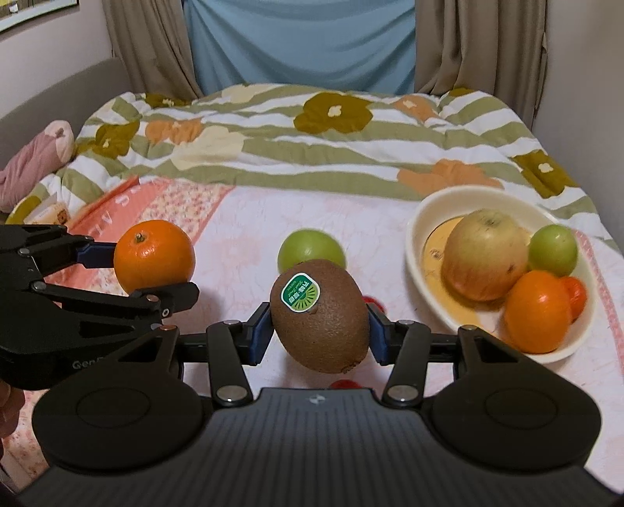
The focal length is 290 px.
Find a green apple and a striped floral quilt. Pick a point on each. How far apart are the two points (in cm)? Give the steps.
Green apple: pixel (312, 244), depth ≈ 21.0 cm
Striped floral quilt: pixel (312, 137), depth ≈ 81.9 cm
Offset in the image plane ≈ 30.9 cm
Depth offset = 81.9 - 21.0 = 60.9 cm
Distance = √(offset in the image plane² + depth offset²) = √(30.9² + 60.9²) = 68.3 cm
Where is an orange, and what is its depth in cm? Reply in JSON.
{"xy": [538, 312], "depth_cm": 14.9}
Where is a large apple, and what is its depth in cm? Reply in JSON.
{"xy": [484, 256], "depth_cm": 18.1}
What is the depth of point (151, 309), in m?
0.12
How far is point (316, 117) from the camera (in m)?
0.88
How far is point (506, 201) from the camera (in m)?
0.27
